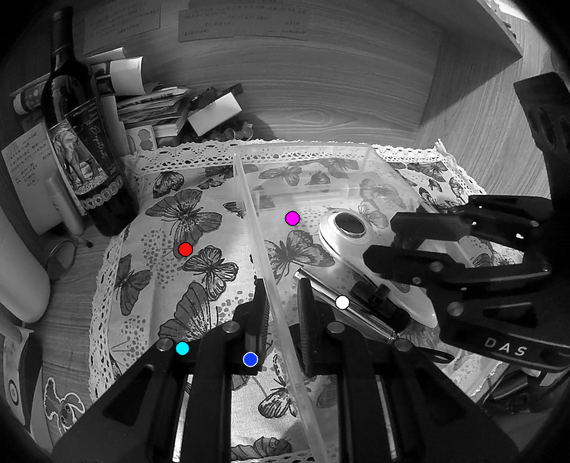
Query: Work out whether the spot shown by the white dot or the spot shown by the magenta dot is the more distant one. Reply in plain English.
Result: I'd go with the spot shown by the magenta dot.
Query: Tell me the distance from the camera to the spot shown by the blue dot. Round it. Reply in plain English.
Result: It's about 7 centimetres away.
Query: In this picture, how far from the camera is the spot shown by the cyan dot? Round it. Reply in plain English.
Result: That's 7 centimetres.
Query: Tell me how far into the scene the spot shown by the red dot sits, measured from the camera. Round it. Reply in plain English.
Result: Looks like 20 centimetres.
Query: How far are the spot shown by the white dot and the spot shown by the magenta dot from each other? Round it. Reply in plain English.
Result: About 11 centimetres.
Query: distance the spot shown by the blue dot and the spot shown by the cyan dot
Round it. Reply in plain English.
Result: The distance is about 3 centimetres.
